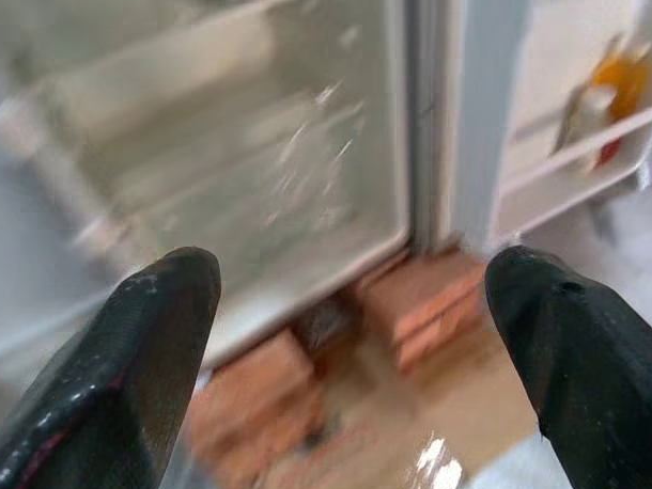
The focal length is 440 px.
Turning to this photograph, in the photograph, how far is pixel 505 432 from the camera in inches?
29.23

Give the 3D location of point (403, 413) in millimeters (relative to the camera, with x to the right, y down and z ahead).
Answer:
(141, 309, 784)

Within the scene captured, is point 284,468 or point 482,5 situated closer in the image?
point 482,5

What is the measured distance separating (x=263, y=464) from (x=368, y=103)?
24.12 inches

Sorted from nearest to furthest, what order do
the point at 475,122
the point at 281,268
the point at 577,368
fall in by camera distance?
1. the point at 577,368
2. the point at 475,122
3. the point at 281,268

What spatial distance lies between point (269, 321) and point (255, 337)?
3.3 cm

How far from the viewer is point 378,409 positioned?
79.5cm

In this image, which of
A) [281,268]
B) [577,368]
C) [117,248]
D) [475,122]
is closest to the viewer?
[577,368]

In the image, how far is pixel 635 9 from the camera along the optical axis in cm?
60.2

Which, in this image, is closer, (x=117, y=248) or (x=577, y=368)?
(x=577, y=368)

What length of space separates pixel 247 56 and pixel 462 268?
50.6 cm

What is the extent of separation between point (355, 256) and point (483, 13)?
40.8cm

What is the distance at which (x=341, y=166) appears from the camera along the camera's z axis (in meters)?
0.693

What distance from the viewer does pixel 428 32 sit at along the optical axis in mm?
487

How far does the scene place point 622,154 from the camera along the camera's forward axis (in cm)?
71.8

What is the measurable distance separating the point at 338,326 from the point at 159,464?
84.1cm

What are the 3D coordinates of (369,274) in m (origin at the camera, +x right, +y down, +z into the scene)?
(0.075, 0.054, 0.759)

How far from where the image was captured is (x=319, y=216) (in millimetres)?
732

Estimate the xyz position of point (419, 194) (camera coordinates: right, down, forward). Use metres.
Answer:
(0.144, -0.077, 0.670)

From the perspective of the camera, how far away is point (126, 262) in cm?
44.2

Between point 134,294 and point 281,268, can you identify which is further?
point 281,268

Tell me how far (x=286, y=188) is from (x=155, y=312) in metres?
0.599

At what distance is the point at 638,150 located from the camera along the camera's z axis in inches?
27.97
